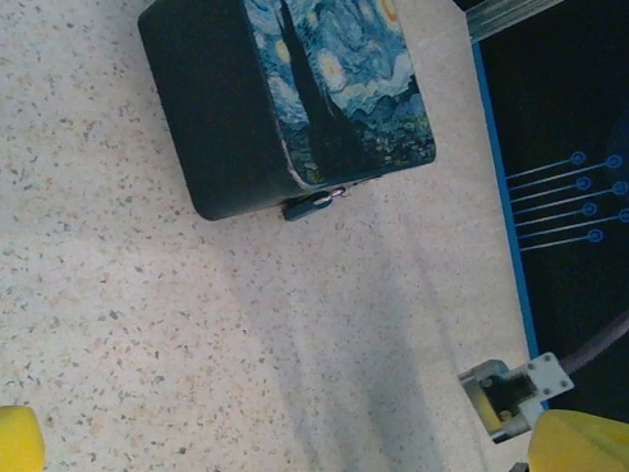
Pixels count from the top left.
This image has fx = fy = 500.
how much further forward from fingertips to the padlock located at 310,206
Roughly 23.0 cm.
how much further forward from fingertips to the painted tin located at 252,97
Roughly 17.1 cm.
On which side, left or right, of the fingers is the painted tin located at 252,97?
Left, judging by the image.
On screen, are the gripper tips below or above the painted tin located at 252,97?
The gripper tips appear below the painted tin located at 252,97 in the image.
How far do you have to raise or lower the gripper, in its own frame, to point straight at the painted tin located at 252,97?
Move the gripper 3.1 cm up.
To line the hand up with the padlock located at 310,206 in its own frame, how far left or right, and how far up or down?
Go 1.5 cm to the right and 4.7 cm down.
